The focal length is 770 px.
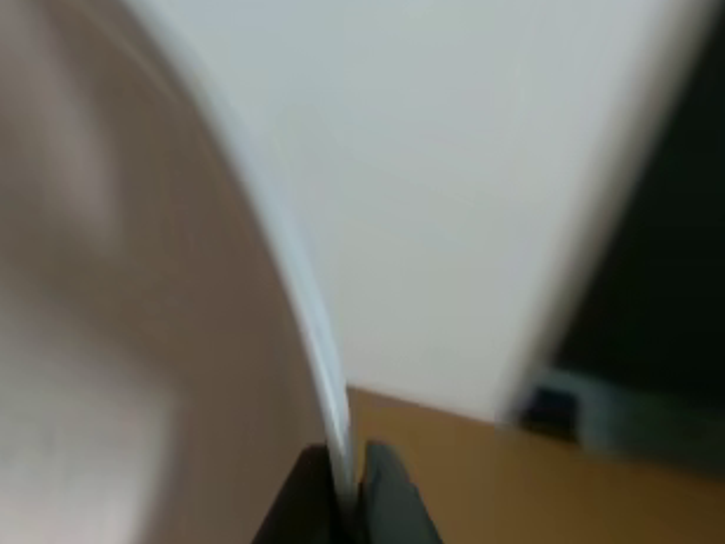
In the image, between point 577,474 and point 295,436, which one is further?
point 577,474

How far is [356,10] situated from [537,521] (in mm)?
479

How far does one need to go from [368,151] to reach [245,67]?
0.345ft

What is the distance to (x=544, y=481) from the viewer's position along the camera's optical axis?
0.723 meters

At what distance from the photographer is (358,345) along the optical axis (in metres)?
0.770

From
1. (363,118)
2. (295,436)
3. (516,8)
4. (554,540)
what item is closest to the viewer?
(295,436)

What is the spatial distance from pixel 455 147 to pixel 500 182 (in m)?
0.043

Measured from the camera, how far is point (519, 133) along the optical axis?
0.496m

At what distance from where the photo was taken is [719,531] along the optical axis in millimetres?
695

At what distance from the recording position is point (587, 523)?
0.697 metres

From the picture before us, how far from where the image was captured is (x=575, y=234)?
0.559 metres

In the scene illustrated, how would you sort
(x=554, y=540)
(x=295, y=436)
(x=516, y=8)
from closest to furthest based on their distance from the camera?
(x=295, y=436) → (x=516, y=8) → (x=554, y=540)

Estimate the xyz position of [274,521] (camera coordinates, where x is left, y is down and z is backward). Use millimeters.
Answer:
(8, 23, -73)

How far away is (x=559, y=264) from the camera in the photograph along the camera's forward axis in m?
0.591

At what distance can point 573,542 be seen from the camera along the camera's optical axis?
0.685 meters

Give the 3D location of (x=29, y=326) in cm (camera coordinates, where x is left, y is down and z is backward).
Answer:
(5.3, 0.9, -12.1)

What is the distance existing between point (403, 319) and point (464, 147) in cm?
23.4

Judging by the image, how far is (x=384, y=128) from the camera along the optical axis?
0.523m

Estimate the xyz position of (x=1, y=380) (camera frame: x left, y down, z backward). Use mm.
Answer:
(59, 18, -124)

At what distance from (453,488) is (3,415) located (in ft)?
2.077

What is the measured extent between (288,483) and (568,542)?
66.6 cm

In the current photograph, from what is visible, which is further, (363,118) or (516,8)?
(363,118)

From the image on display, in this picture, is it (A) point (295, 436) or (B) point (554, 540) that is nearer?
(A) point (295, 436)
